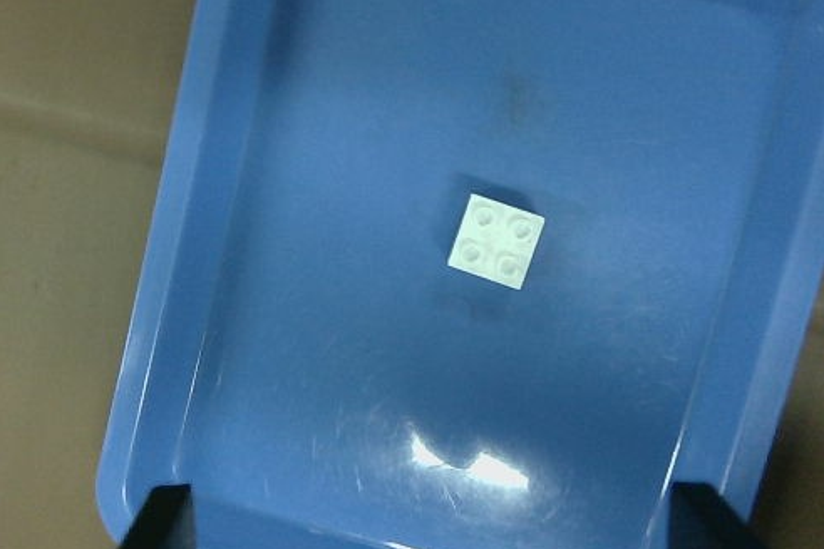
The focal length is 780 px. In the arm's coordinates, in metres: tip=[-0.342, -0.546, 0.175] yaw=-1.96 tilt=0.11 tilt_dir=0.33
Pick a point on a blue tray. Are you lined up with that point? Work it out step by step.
Blue tray: pixel (622, 44)
Spot straight below the gripper: (437, 330)
Error right in the picture ≈ 0.080 m
Error up in the picture ≈ 0.123 m
Picture right, in the arm's axes = (cos(yaw), sin(yaw)) = (cos(-1.96), sin(-1.96)) = (-0.379, -0.925)
Picture up, in the arm's axes = (-sin(yaw), cos(yaw)) = (0.925, -0.379)
Move = error right * picture right + error up * picture up = 0.080 * (-0.379, -0.925) + 0.123 * (0.925, -0.379) = (0.083, -0.121) m
Target = tip + move = (-0.342, -0.546) + (0.083, -0.121) = (-0.259, -0.667) m
Length of the move = sqrt(0.083^2 + (-0.121)^2) = 0.147 m
Lined up (within 0.02 m)? 0.147 >= 0.02, so no
